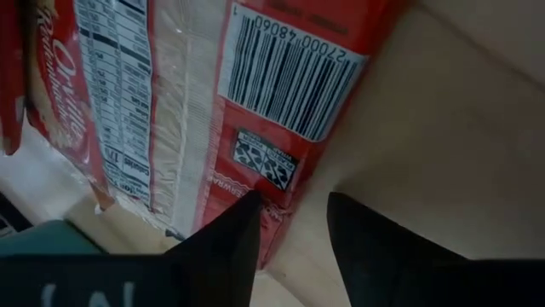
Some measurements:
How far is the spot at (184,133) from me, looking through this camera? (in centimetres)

10.7 cm

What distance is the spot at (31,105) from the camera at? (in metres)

0.159 m

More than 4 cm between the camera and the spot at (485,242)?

yes

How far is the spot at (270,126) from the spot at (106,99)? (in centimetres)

7.9 cm

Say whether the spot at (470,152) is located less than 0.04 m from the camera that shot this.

no

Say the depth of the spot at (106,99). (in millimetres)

118 mm

